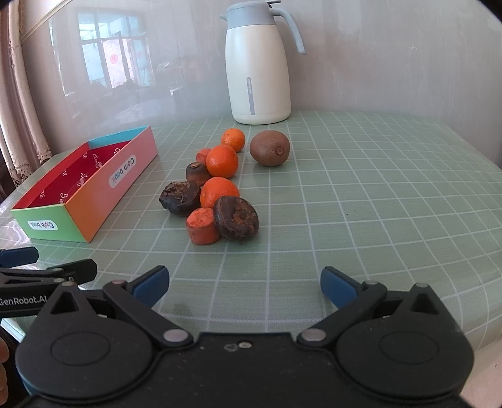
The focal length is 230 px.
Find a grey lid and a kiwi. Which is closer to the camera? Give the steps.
Grey lid: at (251, 15), depth ≈ 31.4 cm
Kiwi: at (269, 148), depth ≈ 27.2 cm
Depths: 27.2 < 31.4
Closer to the camera: kiwi
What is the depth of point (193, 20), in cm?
40.2
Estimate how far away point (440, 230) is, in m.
0.170
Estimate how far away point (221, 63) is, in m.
0.470
